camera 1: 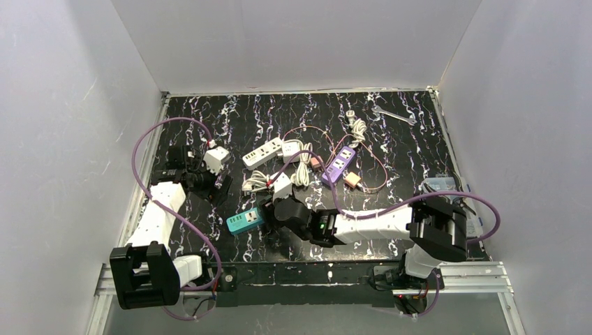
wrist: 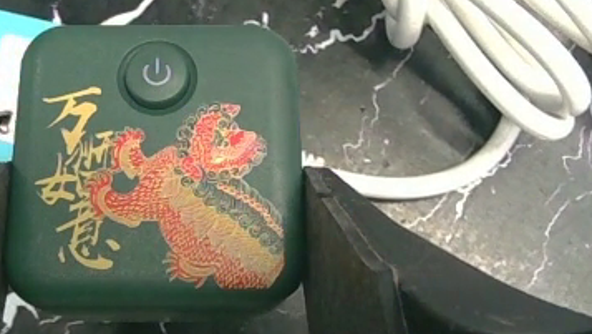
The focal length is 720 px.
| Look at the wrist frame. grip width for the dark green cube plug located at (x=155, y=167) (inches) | 2.1 |
